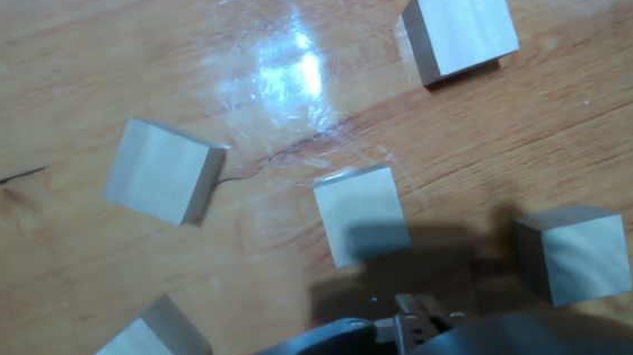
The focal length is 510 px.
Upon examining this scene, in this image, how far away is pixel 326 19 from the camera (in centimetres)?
41.3

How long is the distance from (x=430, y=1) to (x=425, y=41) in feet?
0.088

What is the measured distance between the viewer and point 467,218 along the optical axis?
0.425 m

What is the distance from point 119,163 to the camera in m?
0.363

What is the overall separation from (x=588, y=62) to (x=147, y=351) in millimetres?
411

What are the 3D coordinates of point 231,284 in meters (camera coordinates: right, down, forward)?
(-0.071, 0.090, 0.428)

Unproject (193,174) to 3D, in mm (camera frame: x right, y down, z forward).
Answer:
(-87, -2, 363)

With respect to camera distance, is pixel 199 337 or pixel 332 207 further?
pixel 199 337

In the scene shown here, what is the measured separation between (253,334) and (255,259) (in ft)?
0.210

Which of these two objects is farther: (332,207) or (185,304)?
(185,304)

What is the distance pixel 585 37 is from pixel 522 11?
0.182 ft

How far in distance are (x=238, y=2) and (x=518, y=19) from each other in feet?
0.740

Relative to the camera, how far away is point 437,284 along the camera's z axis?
0.429 meters

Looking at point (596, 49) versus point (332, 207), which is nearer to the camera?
point (332, 207)

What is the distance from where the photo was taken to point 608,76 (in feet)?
1.366

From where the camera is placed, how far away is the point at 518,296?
0.430 m

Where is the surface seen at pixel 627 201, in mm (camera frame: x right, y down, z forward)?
(262, 20, 424)

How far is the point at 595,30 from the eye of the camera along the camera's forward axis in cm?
41.4

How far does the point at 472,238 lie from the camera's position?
42.6cm

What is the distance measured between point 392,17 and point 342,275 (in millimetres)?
216

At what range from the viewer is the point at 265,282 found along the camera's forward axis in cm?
42.8
